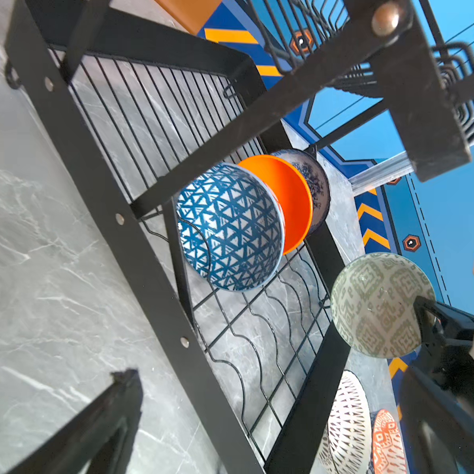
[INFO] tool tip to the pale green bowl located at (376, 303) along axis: 202 mm
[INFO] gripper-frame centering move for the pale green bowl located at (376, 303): 135 mm to the right, then 139 mm down
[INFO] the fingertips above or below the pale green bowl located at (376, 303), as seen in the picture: below
